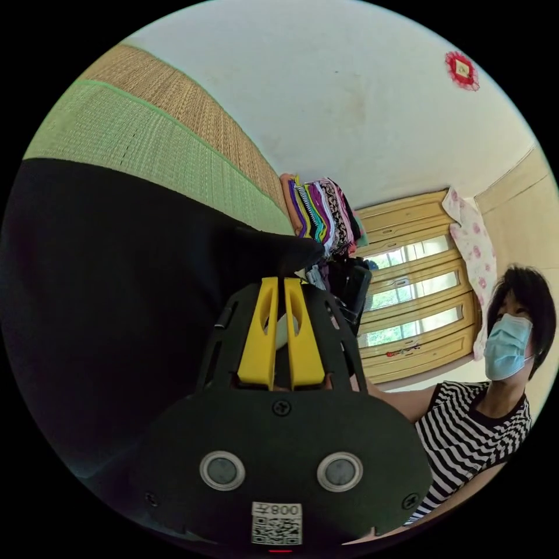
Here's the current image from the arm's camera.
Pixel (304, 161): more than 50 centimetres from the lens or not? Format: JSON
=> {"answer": true}
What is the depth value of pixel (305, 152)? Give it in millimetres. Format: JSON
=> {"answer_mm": 739}
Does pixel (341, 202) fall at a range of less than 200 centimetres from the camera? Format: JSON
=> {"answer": true}
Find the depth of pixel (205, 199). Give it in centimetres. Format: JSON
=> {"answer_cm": 26.4}
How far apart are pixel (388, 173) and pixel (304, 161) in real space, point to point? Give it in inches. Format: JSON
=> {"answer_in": 30.7}
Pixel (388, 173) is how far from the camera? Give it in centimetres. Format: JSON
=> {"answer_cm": 98.3}
